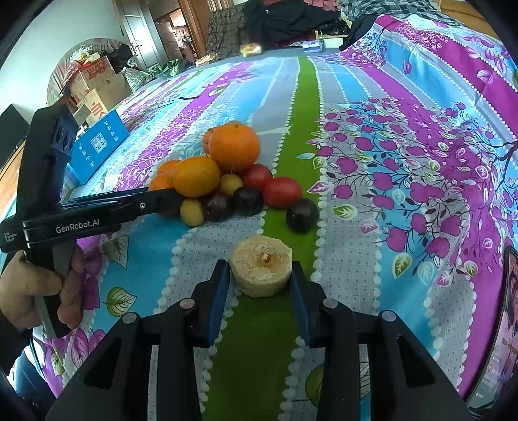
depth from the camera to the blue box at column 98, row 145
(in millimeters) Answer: 304
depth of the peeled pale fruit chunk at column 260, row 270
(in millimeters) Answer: 106
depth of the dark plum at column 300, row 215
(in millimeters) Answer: 139
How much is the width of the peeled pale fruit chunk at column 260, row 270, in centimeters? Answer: 3.4
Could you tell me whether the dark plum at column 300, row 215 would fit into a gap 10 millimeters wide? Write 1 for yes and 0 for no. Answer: 0
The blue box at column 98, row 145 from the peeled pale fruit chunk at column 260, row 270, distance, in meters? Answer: 0.436
